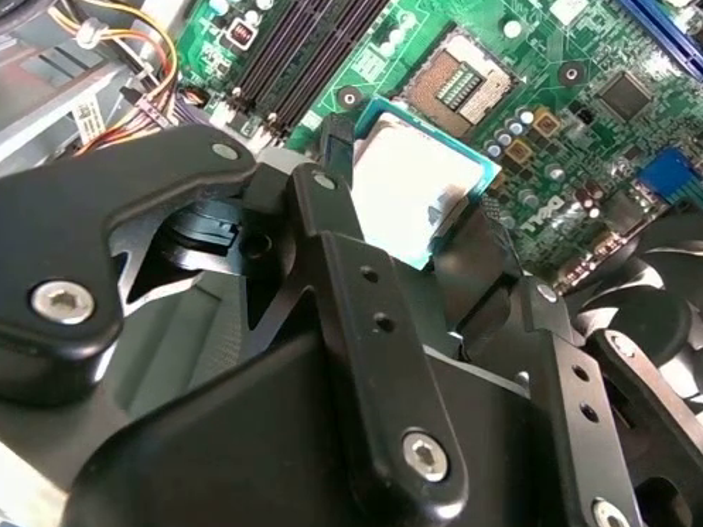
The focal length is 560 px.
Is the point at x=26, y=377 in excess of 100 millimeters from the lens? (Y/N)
N.
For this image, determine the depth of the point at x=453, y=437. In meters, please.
About 0.07 meters.
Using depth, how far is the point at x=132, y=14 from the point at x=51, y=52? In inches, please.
About 2 inches.
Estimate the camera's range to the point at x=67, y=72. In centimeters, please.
About 27 centimeters.
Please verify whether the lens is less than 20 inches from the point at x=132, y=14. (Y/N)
Y.
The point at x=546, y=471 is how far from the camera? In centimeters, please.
About 8 centimeters.
